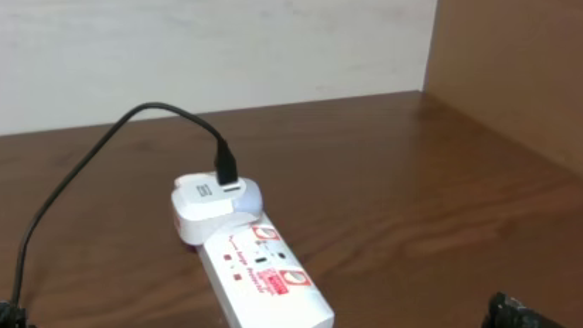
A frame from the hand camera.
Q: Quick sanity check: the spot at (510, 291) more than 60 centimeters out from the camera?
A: No
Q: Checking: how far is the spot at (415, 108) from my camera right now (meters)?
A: 0.697 meters
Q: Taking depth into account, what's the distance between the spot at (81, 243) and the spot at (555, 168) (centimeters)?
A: 50.9 centimeters
